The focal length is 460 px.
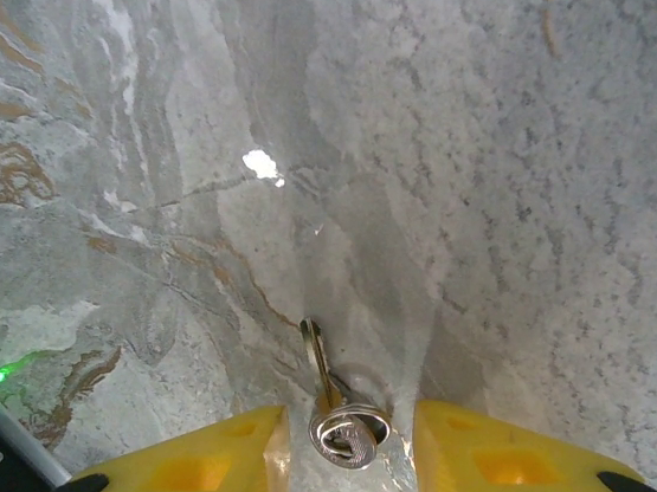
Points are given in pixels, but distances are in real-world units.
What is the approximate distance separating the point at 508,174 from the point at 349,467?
0.068 metres

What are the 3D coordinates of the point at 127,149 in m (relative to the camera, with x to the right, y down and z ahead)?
(-0.040, -0.019, 0.093)

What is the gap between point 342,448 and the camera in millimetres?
96

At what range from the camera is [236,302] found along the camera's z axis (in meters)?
0.097

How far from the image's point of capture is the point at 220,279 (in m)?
0.096

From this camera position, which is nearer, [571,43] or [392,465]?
[571,43]

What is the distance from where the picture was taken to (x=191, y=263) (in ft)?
0.318

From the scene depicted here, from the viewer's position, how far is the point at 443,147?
7.8 cm

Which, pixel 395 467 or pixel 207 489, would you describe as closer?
pixel 207 489

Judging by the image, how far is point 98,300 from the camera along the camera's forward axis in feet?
0.348

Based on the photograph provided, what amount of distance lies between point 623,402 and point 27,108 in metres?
0.130

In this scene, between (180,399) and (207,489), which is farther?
(180,399)

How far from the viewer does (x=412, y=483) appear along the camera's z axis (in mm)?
98

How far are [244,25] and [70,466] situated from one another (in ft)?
0.392

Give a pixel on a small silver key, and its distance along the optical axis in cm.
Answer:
(343,425), 9.3 cm

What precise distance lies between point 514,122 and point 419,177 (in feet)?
0.058

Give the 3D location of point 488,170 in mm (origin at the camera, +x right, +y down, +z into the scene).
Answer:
(27, -13, 77)

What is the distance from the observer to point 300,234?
8.9 centimetres
